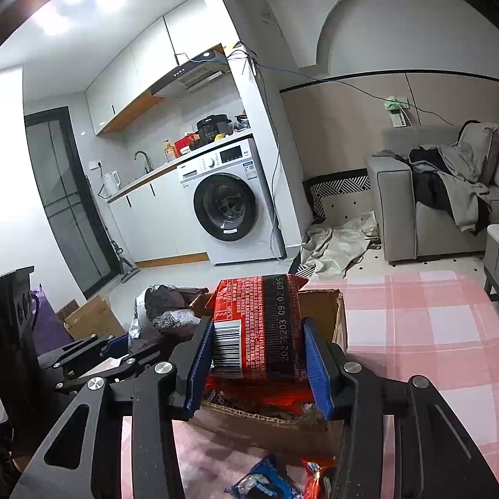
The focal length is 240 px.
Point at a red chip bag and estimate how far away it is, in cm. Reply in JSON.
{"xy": [257, 319], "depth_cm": 11.2}
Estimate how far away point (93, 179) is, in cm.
215.8
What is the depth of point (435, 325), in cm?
27.1
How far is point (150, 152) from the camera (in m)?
2.44
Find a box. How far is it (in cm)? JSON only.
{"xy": [93, 318], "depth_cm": 119.9}
